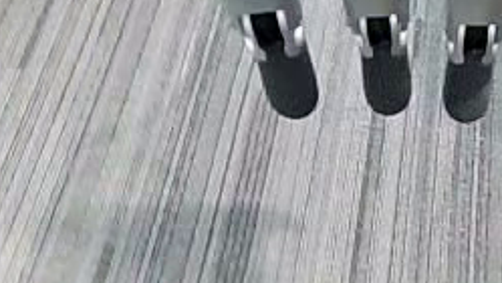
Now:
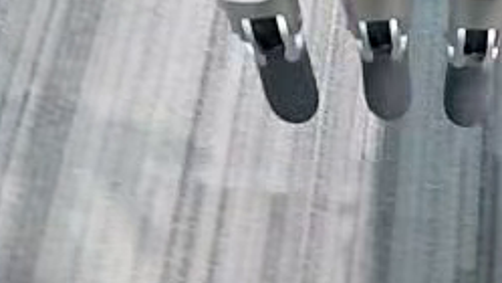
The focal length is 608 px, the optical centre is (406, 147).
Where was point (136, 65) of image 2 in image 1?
[299, 196]
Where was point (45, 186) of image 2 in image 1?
out of view
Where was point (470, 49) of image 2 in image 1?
on the gripper
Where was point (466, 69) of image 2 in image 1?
on the gripper
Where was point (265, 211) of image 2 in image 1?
out of view
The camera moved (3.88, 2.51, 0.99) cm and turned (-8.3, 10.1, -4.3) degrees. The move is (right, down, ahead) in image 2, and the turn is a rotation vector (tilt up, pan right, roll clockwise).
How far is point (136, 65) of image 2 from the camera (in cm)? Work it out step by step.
Same point in image 1: (299, 196)
Lens distortion: small
Without the rotation = (299, 196) rotated by (8.3, -10.1, 4.3) degrees = (183, 95)
Shift in x = 183 - 136 = 47 px
Pixels from centre = 183 - 406 = -223 px
Depth = (focal length · move right - pixels from centre · move ahead) / shift = (608 · 3.88 - (-223) · 0.99) / 47 = (2359.04 - (-220.77)) / 47 = 2579.81 / 47 = 54.9 cm
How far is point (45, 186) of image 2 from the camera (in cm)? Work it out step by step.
Same point in image 1: out of view, so can't triangulate
Depth by eye ≈ 50.0 cm
